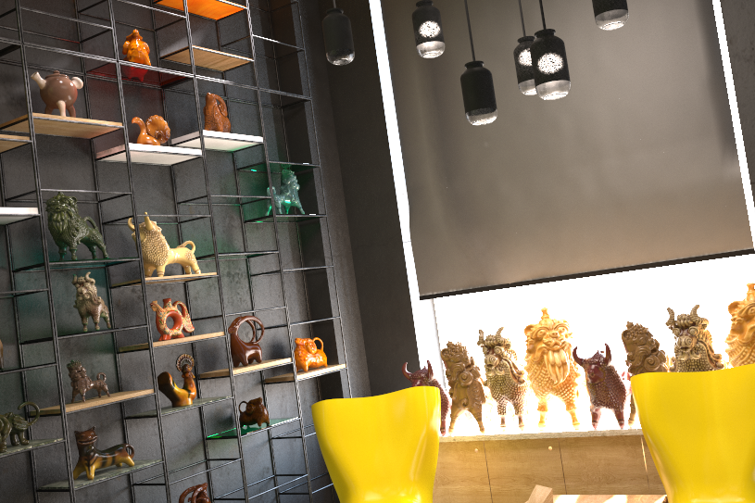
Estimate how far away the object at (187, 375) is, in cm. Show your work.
Opposite edges: (182, 353), (182, 406)
Actual span ≈ 27.9 cm
Apparent span = 406 − 353 = 53 px
Focal length ≈ 820 px
Depth = focal length × actual span ÷ apparent span = 820 × 27.9 ÷ 53 = 431.7 cm
